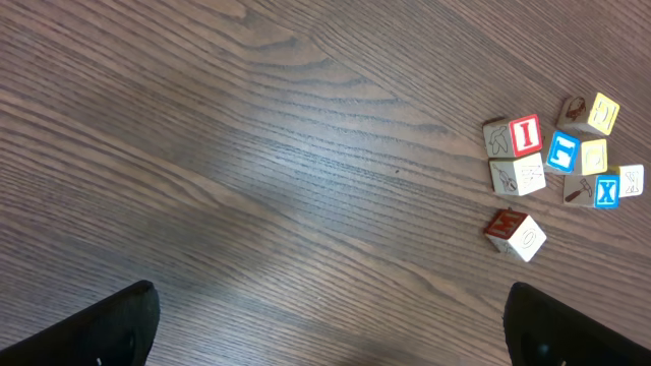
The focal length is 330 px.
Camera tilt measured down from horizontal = 74°
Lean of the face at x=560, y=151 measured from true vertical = 88°
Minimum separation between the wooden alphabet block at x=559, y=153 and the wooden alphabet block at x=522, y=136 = 0.4 inches
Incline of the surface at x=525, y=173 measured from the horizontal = 2°
